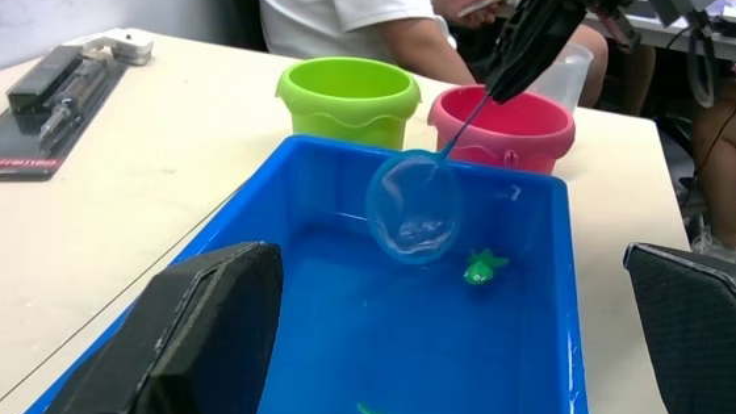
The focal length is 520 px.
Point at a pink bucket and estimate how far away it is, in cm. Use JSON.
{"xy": [529, 143], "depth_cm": 34.6}
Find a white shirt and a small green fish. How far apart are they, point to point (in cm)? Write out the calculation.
White shirt: at (318, 12), depth: about 86.8 cm
Small green fish: at (479, 272), depth: about 35.0 cm
Difference in the image plane: about 49.6 cm
Depth difference = 86.8 - 35.0 = 51.8 cm
Distance = sqrt(difference in the image plane^2 + depth difference^2) = sqrt(49.6^2 + 51.8^2) = 71.7 cm
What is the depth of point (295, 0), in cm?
86.4
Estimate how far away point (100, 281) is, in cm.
34.8
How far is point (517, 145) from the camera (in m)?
0.345
